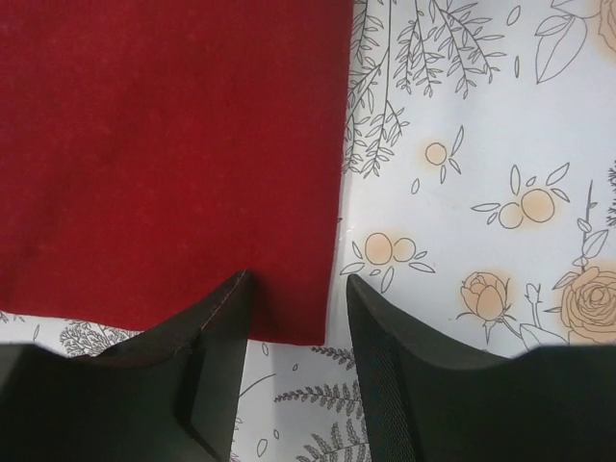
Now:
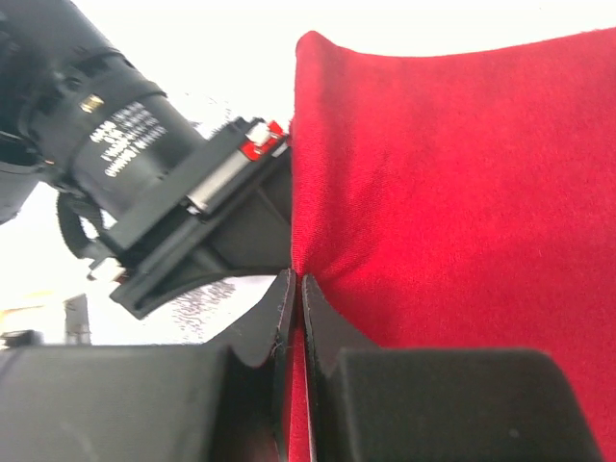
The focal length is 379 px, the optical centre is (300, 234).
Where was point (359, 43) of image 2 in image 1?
out of view
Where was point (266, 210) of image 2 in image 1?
moved
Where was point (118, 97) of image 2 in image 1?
moved
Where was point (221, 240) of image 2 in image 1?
moved
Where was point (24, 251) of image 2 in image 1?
out of view
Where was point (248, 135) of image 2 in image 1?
out of view
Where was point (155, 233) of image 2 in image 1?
moved
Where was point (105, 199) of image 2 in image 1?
out of view
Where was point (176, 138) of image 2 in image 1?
moved
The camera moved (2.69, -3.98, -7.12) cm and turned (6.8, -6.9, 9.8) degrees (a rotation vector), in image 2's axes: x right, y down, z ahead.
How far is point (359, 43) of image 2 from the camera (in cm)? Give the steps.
Same point in image 1: out of view, so can't triangulate
Depth: about 21.9 cm
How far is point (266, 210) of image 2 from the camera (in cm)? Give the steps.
Same point in image 1: it moved, so can't triangulate
Depth: about 17.2 cm
